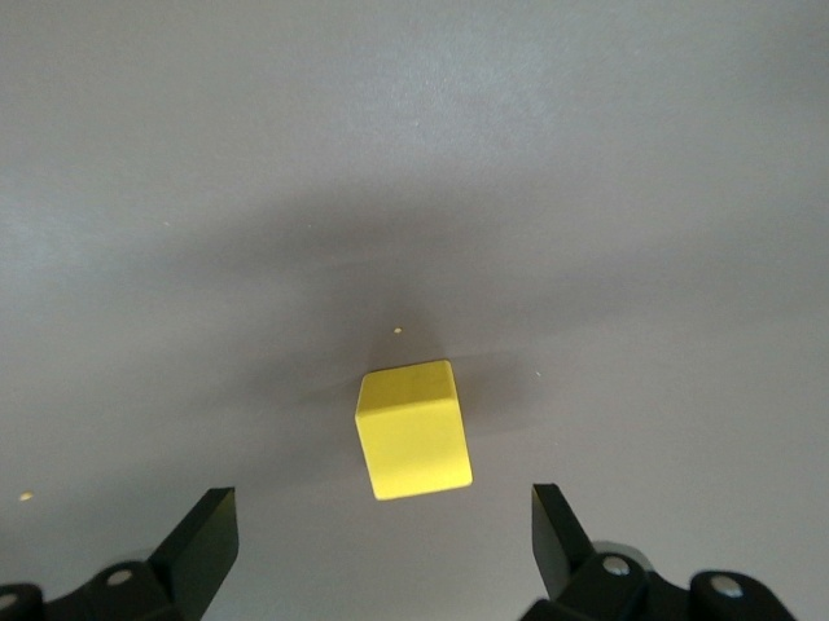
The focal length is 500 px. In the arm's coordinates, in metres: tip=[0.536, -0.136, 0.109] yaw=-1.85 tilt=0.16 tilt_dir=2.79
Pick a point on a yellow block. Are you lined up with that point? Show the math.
Yellow block: at (412, 448)
Going straight down, the gripper lands at: (395, 391)
Gap right in the picture ~ 0.008 m
Gap up in the picture ~ -0.024 m
Picture right, in the arm's axes = (cos(yaw), sin(yaw)) = (cos(-1.85), sin(-1.85)) = (-0.276, -0.961)
Picture up, in the arm's axes = (-sin(yaw), cos(yaw)) = (0.961, -0.276)
Move = gap right * picture right + gap up * picture up = 0.008 * (-0.276, -0.961) + (-0.024) * (0.961, -0.276) = (-0.025, -0.001) m
New position = tip + move = (0.536, -0.136) + (-0.025, -0.001) = (0.511, -0.137) m
Distance to move = sqrt((-0.025)**2 + (-0.001)**2) = 0.025 m
Lined up (within 0.02 m)? 0.025 >= 0.02, so no
